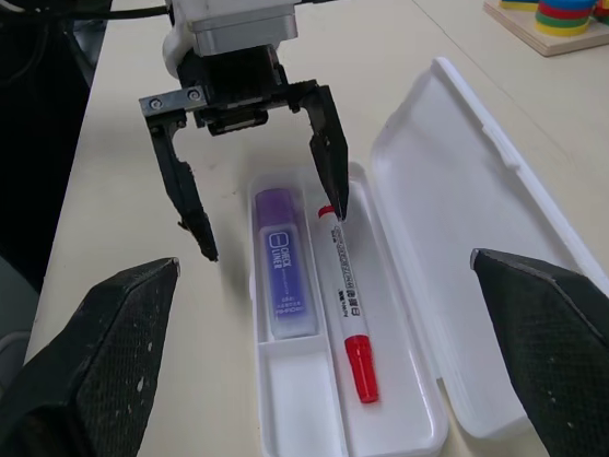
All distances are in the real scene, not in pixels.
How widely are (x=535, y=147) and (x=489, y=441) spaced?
9.70 inches

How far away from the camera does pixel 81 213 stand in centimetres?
32.5

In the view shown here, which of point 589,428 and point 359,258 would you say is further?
point 359,258

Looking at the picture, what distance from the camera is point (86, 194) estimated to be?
0.339 metres

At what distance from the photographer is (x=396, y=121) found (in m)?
0.280

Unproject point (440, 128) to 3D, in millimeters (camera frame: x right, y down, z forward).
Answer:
(75, -55, 240)

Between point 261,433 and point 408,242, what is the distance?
0.466 ft

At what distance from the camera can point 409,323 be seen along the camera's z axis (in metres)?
0.253

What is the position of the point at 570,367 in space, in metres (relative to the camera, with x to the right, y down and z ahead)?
(0.042, 0.022, 0.070)

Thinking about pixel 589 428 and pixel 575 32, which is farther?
pixel 575 32

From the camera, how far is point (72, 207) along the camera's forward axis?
33.1 cm

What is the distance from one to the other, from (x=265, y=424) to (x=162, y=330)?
14.9 centimetres

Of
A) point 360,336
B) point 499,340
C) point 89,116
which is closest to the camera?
point 499,340

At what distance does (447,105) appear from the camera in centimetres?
23.3

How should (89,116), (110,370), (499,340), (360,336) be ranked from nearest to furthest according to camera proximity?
(110,370), (499,340), (360,336), (89,116)

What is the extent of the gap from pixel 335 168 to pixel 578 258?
0.440 ft

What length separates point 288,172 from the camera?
335 mm

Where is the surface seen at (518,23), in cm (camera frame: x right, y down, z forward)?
(23.3, -22.3, 47.2)

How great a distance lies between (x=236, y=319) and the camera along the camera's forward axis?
258mm

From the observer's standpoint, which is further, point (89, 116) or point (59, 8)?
point (89, 116)

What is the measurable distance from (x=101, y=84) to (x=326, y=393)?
0.426 m

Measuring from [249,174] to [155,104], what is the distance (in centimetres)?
12.8

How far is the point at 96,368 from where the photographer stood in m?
0.060
